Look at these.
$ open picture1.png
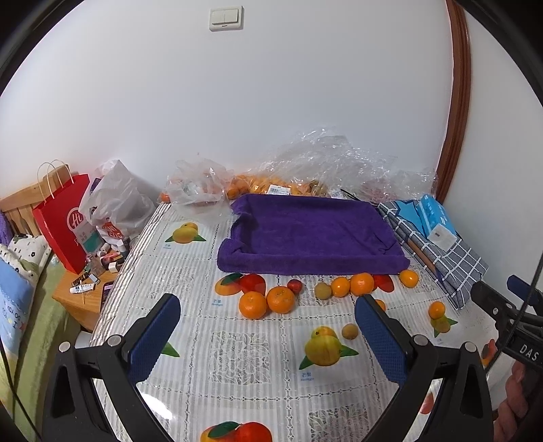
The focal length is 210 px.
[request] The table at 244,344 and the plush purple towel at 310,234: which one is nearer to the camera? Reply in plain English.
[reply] Out of the table at 244,344 and the plush purple towel at 310,234, closest to the camera is the table.
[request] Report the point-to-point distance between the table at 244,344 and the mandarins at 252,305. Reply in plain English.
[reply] The actual distance between the table at 244,344 and the mandarins at 252,305 is close to 56 millimetres.
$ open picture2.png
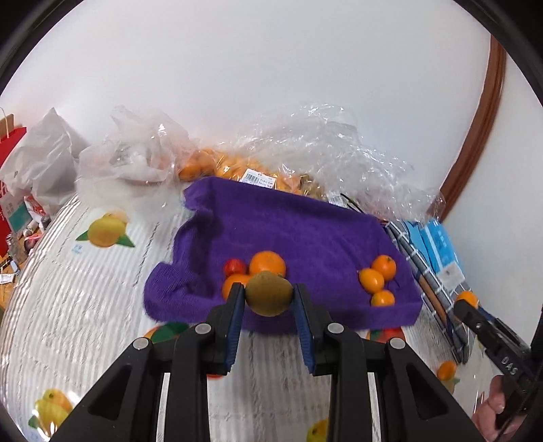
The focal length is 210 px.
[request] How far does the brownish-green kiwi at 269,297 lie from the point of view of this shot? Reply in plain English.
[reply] Along the camera's viewing axis, the brownish-green kiwi at 269,297 is 110 millimetres out.
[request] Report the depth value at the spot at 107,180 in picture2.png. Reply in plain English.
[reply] Looking through the camera, the spot at 107,180 in picture2.png is about 273 millimetres away.
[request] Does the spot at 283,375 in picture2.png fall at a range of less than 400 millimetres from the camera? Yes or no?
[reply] Yes
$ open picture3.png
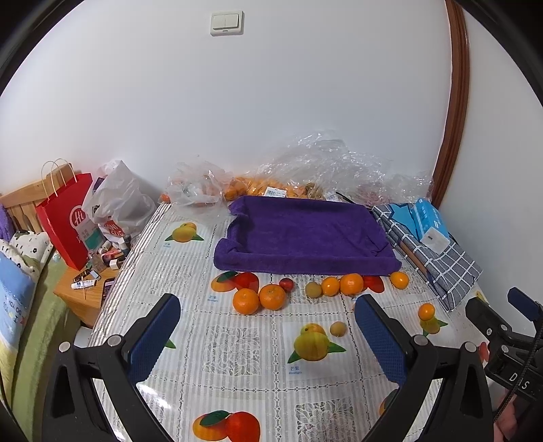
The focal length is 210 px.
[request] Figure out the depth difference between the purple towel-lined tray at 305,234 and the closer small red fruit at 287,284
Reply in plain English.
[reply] The range offset of the purple towel-lined tray at 305,234 beyond the small red fruit at 287,284 is 123 millimetres.
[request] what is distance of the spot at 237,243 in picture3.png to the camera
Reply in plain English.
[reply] Relative to the camera, the spot at 237,243 in picture3.png sits at a depth of 370 millimetres.
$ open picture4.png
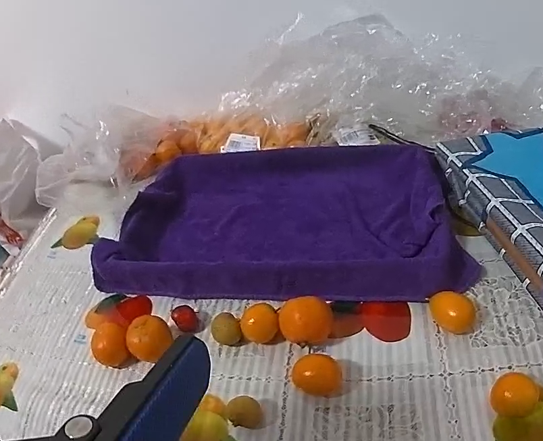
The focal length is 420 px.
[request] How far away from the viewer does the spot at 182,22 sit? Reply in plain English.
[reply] Measured from the camera, the spot at 182,22 is 602 millimetres away.
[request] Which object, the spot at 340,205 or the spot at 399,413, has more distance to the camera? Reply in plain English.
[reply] Of the two, the spot at 340,205 and the spot at 399,413, the farther is the spot at 340,205.
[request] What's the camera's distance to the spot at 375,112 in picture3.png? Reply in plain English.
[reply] The distance from the camera to the spot at 375,112 in picture3.png is 502 millimetres.
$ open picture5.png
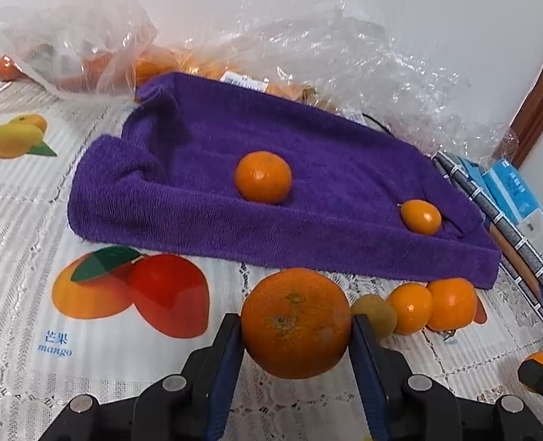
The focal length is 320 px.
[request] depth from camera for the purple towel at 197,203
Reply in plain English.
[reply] The purple towel at 197,203 has a depth from the camera of 158 millimetres.
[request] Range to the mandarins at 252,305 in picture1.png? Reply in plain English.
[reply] The range from the camera to the mandarins at 252,305 in picture1.png is 277 millimetres.
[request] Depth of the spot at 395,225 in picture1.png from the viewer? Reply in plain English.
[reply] The spot at 395,225 in picture1.png is at a depth of 439 millimetres.
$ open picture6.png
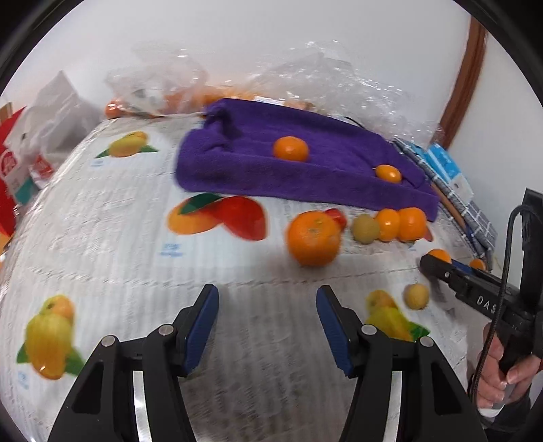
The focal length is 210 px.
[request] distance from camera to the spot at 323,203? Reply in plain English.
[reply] Relative to the camera, the spot at 323,203 sits at a depth of 208 millimetres.
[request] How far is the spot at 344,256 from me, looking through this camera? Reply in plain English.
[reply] The distance between the camera and the spot at 344,256 comes out to 169 millimetres.
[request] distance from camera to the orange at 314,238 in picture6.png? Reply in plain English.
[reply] Along the camera's viewing axis, the orange at 314,238 in picture6.png is 134 millimetres out.
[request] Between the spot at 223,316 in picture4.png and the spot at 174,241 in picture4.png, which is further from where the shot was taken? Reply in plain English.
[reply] Of the spot at 174,241 in picture4.png and the spot at 223,316 in picture4.png, the more remote from the camera is the spot at 174,241 in picture4.png.
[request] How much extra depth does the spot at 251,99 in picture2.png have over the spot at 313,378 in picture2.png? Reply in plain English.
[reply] Relative to the spot at 313,378 in picture2.png, the spot at 251,99 in picture2.png is further back by 186 millimetres.
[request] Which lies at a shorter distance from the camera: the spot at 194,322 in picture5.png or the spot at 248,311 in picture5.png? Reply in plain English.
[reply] Weighing the spot at 194,322 in picture5.png against the spot at 248,311 in picture5.png for camera distance, the nearer is the spot at 248,311 in picture5.png.
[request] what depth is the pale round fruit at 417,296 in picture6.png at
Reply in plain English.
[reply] The pale round fruit at 417,296 in picture6.png sits 138 millimetres from the camera.
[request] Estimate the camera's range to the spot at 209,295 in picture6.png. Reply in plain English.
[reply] The distance between the camera and the spot at 209,295 in picture6.png comes out to 102 millimetres.
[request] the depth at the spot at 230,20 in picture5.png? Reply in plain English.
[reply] The spot at 230,20 in picture5.png sits 389 millimetres from the camera.
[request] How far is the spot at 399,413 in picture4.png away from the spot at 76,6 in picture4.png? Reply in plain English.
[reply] Between the spot at 399,413 in picture4.png and the spot at 76,6 in picture4.png, the distance is 763 millimetres.
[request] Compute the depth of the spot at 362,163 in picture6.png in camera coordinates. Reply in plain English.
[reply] Relative to the camera, the spot at 362,163 in picture6.png sits at a depth of 300 millimetres.
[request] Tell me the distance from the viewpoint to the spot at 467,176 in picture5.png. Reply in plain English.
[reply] Looking through the camera, the spot at 467,176 in picture5.png is about 351 millimetres away.
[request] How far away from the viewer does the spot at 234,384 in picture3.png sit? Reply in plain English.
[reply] From the lens, the spot at 234,384 in picture3.png is about 217 millimetres away.
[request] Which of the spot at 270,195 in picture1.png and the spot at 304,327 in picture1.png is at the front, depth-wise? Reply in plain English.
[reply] When the spot at 270,195 in picture1.png and the spot at 304,327 in picture1.png are compared by distance to the camera, the closer is the spot at 304,327 in picture1.png.
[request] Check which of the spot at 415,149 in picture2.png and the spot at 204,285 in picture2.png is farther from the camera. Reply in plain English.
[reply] Measured from the camera, the farther of the spot at 415,149 in picture2.png and the spot at 204,285 in picture2.png is the spot at 415,149 in picture2.png.
